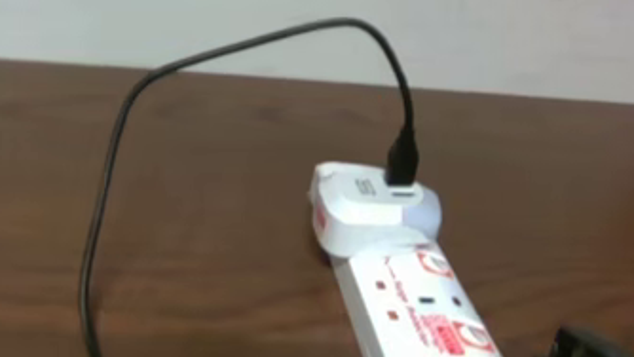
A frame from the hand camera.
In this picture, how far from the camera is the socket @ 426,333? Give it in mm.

roughly 318 mm

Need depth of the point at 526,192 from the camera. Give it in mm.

roughly 520 mm

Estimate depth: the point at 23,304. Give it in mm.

roughly 305 mm

